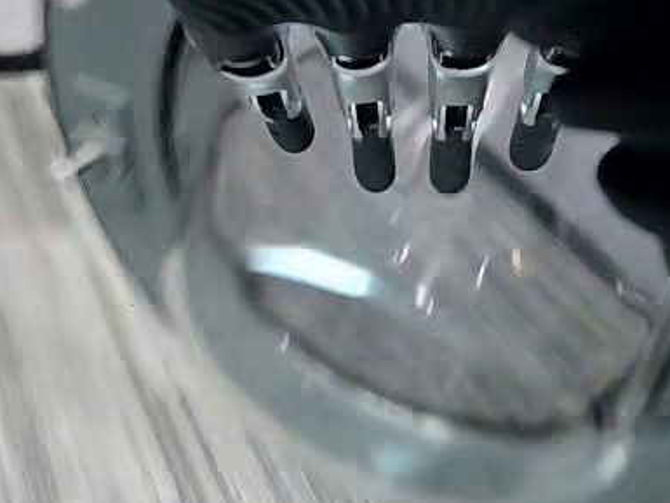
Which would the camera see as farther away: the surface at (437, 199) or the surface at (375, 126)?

surface at (437, 199)

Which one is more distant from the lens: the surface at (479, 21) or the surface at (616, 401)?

surface at (616, 401)

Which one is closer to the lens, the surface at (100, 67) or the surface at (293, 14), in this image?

surface at (293, 14)

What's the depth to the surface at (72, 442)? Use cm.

50.8

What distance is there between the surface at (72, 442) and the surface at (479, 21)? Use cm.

53.0

